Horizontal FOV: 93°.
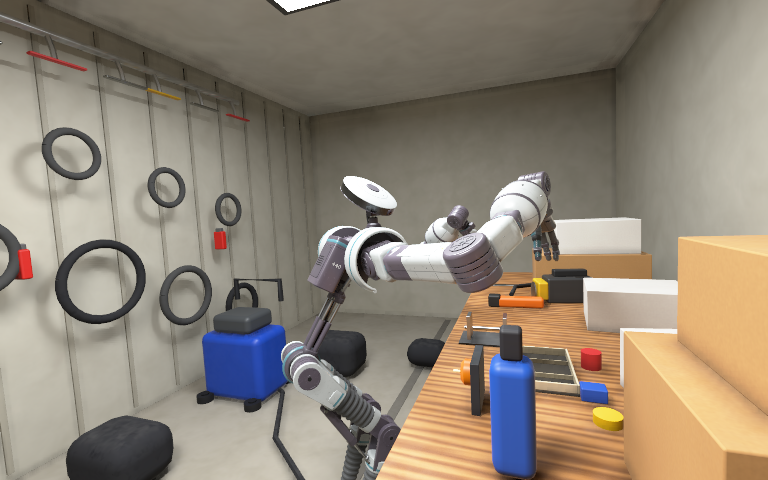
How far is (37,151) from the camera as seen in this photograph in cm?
213.3

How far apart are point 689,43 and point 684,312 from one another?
2.416 metres

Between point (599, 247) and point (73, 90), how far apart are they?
3.292 m

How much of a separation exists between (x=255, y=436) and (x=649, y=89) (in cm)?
376.0

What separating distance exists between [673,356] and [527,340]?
2.716ft

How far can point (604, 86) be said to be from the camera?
3783mm

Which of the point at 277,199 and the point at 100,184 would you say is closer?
the point at 100,184

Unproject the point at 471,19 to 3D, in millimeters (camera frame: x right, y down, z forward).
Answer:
(629, -1584, 2629)

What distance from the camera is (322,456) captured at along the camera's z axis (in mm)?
2067

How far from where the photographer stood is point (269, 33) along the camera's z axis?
2.677 m

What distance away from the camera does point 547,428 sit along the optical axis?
2.718ft

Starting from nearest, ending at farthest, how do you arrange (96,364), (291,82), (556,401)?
1. (556,401)
2. (96,364)
3. (291,82)

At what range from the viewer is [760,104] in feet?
5.106

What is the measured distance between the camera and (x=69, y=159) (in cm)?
228.6

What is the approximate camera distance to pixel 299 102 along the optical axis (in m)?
4.340

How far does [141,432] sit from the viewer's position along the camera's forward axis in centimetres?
191.5

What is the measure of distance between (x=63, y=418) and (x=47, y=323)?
0.597 meters

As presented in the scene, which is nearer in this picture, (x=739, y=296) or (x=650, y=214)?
(x=739, y=296)

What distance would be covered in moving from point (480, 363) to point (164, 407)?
275.3cm

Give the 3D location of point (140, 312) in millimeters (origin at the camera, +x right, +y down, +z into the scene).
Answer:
(-1791, 533, 2692)

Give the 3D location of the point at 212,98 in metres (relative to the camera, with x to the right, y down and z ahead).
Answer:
(-1.584, -1.307, 3.381)

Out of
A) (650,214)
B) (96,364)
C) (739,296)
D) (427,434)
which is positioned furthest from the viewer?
(650,214)

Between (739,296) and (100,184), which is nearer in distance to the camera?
(739,296)
